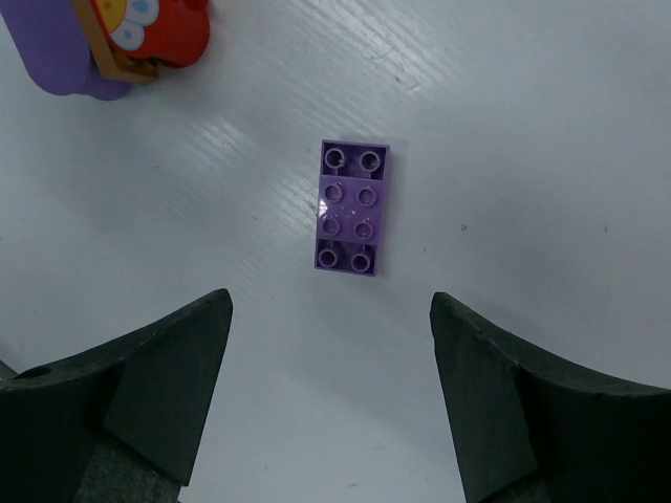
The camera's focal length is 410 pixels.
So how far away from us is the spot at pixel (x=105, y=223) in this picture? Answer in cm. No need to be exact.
It's 25 centimeters away.

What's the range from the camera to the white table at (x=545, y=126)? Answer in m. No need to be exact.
Somewhere near 0.19 meters.

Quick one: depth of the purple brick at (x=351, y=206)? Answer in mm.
About 195 millimeters.

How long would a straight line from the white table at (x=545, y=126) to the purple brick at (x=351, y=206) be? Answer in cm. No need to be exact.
That's roughly 10 centimeters.

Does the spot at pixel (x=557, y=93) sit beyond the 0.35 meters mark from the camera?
No

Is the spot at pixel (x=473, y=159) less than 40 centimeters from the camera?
Yes

